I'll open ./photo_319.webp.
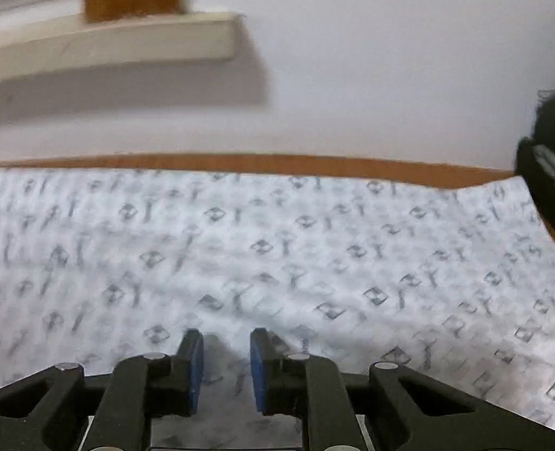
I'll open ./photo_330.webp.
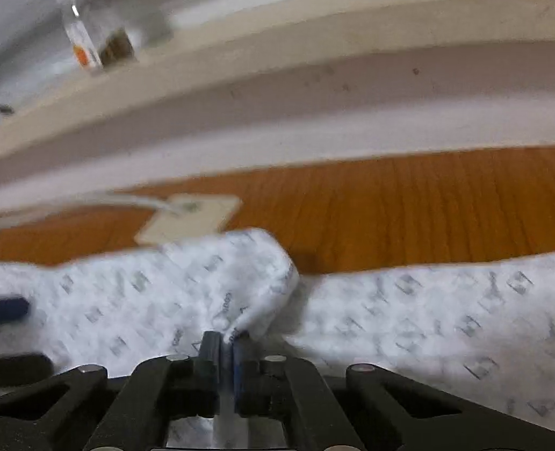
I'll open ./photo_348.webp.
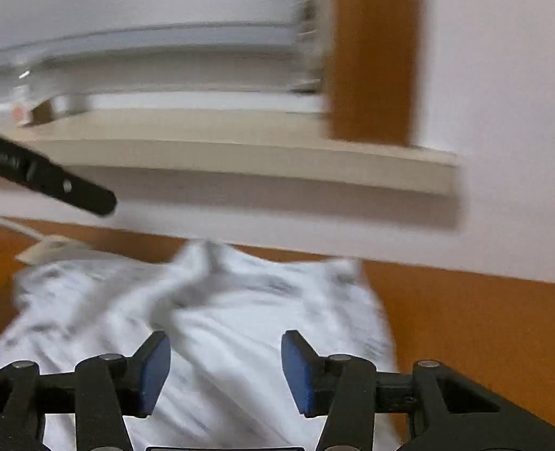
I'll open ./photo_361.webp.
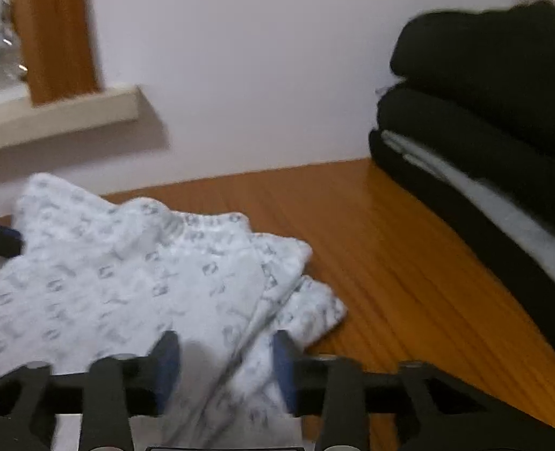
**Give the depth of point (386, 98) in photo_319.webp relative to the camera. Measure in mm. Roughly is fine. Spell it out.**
two hundred sixty-one millimetres

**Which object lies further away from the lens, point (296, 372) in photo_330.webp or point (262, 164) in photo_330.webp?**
point (262, 164) in photo_330.webp

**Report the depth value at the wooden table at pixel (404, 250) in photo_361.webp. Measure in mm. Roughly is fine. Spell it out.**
three hundred forty millimetres

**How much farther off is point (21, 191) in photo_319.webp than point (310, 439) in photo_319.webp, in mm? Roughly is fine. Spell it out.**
one hundred fifty-one millimetres

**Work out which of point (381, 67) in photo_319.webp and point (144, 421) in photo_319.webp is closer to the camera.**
point (144, 421) in photo_319.webp

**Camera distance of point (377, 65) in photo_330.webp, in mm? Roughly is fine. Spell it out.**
two hundred thirty-two millimetres

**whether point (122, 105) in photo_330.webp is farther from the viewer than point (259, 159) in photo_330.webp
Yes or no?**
no

